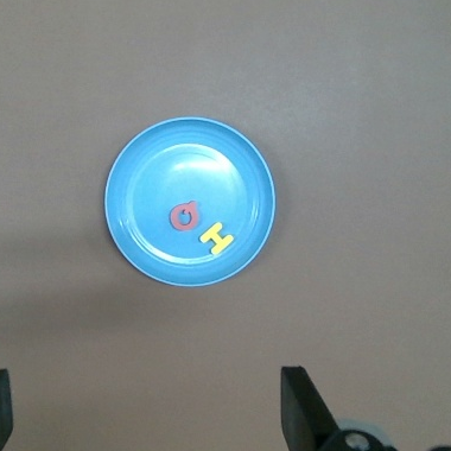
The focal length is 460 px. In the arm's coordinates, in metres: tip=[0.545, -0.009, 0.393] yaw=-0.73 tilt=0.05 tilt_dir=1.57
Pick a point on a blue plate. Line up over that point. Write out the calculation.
Blue plate: pixel (189, 188)
Going straight down, the gripper lands at: (174, 230)
Error right in the picture ≈ 0.017 m
Error up in the picture ≈ 0.050 m
Picture right, in the arm's axes = (cos(yaw), sin(yaw)) = (cos(-0.73), sin(-0.73)) = (0.745, -0.667)
Picture up, in the arm's axes = (-sin(yaw), cos(yaw)) = (0.667, 0.745)
Move = error right · picture right + error up · picture up = 0.017 · (0.745, -0.667) + 0.050 · (0.667, 0.745) = (0.046, 0.026) m
Target = tip + move = (0.545, -0.009) + (0.046, 0.026) = (0.591, 0.017) m
Length of the move = √(0.046² + 0.026²) = 0.053 m
Lined up to begin with (within 0.02 m)? 0.053 ≥ 0.02, so no
